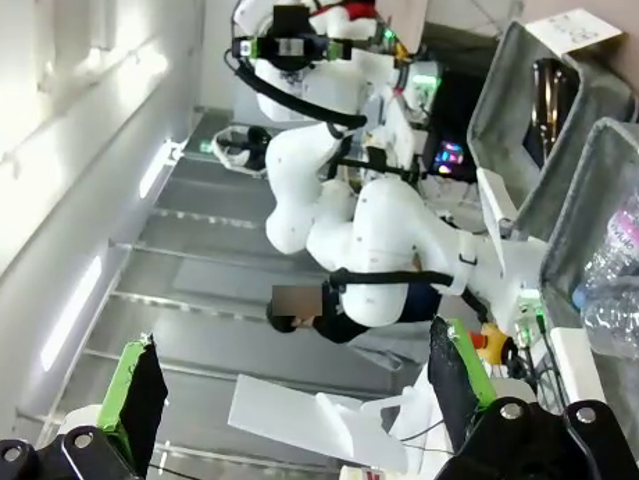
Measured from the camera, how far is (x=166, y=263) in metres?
3.71

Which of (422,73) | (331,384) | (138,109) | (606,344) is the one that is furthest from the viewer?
(138,109)

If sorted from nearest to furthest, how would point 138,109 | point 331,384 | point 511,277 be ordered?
point 511,277 < point 331,384 < point 138,109

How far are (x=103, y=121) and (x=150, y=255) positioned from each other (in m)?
1.15

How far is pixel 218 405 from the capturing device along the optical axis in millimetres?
2908

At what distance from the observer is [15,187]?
212.9 centimetres

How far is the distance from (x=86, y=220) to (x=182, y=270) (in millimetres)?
876

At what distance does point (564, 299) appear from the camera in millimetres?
527

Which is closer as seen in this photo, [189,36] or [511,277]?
[511,277]

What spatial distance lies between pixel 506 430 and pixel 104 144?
341.8cm

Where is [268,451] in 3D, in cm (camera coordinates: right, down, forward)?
(-27.5, 122.1, 275.2)

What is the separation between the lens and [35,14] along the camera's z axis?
6.671 ft

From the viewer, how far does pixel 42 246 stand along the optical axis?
98.64 inches

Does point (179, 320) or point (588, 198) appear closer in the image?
point (588, 198)

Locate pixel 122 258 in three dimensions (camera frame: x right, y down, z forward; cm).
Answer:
(-144.0, 14.0, 353.8)

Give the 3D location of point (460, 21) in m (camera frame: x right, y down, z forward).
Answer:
(0.638, -0.950, 2.042)

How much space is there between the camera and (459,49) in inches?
79.22

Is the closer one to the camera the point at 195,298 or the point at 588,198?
the point at 588,198

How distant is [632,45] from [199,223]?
3.95 metres

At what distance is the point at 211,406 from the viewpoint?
288.7cm

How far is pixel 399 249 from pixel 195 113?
5.11m

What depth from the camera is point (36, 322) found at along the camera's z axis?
249.8 cm

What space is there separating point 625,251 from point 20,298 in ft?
8.68
